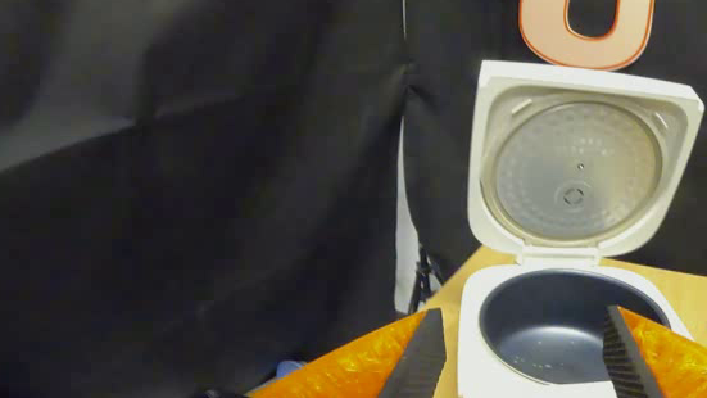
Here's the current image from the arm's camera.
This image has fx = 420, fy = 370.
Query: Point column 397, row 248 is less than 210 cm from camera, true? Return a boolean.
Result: true
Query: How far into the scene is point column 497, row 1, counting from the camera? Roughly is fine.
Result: Roughly 77 cm.
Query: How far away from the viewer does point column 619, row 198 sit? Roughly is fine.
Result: Roughly 39 cm from the viewpoint.
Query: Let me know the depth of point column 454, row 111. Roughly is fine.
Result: Roughly 96 cm.
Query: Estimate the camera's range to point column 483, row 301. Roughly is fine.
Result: 43 cm.
